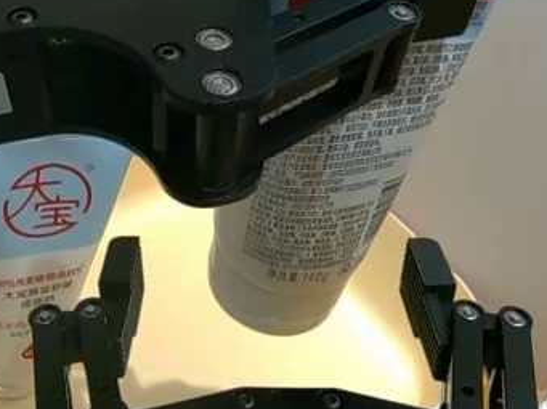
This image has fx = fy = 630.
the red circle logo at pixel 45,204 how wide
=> About 1.4 inches
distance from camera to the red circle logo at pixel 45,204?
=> About 10.6 inches
